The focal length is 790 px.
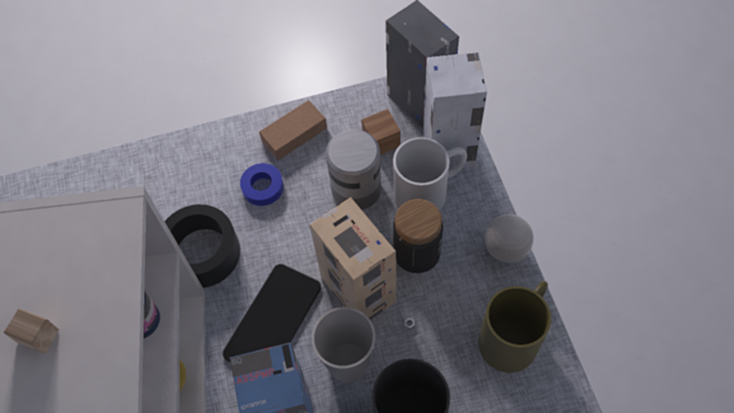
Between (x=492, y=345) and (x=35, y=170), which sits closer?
(x=492, y=345)

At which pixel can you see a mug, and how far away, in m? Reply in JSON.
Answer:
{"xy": [423, 168], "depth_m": 1.165}

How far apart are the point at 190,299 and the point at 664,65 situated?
4.989 ft

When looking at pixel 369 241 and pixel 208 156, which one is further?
pixel 208 156

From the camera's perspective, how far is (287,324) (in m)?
1.07

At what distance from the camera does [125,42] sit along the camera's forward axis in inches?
86.39

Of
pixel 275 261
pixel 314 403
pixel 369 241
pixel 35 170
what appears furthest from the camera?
pixel 35 170

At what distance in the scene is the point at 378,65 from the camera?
6.974 feet

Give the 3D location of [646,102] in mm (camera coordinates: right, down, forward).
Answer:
(719, -266, 2038)

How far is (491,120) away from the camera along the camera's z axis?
2.03m

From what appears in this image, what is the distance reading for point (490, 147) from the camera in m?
1.99

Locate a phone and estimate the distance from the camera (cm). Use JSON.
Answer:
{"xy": [274, 312], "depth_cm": 108.1}

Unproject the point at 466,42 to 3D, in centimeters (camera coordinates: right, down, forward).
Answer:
(27.0, -44.6, 215.2)

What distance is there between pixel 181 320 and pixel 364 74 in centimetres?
118.1

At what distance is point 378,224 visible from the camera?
1.15 meters

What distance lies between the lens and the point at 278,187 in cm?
116.0

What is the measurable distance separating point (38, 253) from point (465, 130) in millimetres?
573

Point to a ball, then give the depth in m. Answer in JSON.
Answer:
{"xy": [509, 238], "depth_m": 1.060}

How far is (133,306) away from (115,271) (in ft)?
0.14

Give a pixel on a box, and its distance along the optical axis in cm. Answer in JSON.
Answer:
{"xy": [455, 103], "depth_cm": 103.6}

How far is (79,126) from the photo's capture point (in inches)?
81.36
